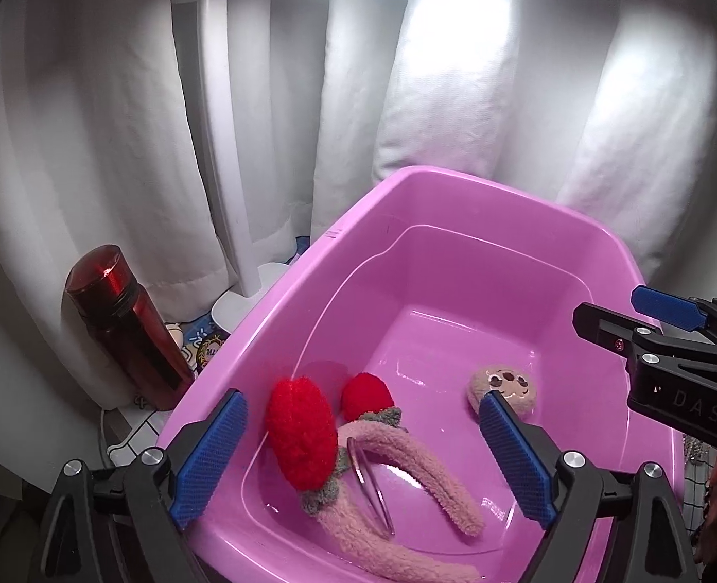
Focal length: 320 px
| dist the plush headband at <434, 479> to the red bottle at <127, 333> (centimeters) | 29.8 |
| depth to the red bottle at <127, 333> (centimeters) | 22.0 |
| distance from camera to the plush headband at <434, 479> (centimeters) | 23.9 |
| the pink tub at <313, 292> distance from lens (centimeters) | 19.3 |
